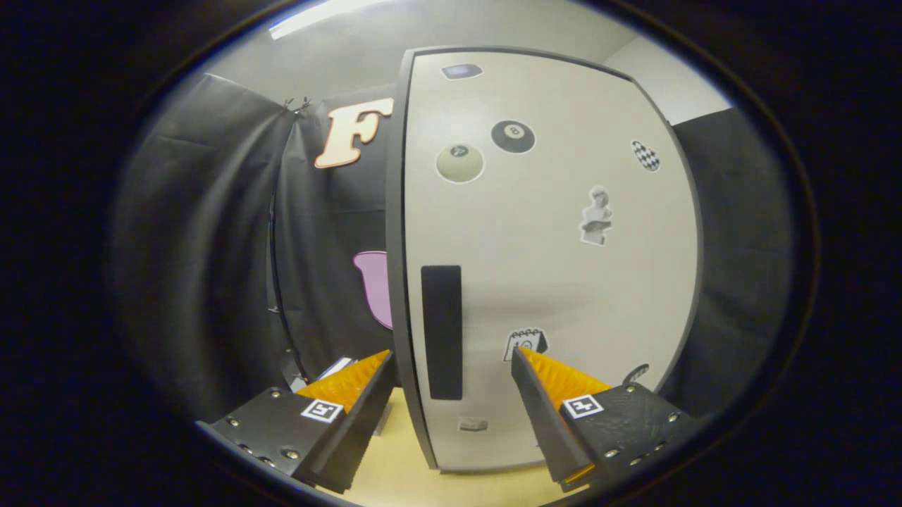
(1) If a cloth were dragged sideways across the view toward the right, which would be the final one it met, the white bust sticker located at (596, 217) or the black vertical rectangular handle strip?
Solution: the white bust sticker
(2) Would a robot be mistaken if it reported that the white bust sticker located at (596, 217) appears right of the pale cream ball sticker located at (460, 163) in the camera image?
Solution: no
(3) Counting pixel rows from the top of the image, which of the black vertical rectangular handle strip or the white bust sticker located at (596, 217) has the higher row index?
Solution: the black vertical rectangular handle strip
